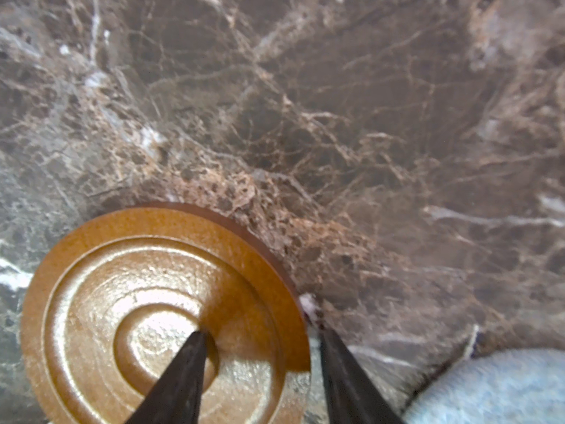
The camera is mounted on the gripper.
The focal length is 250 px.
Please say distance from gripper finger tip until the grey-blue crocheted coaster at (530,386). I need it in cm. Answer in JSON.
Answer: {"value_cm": 9.8}
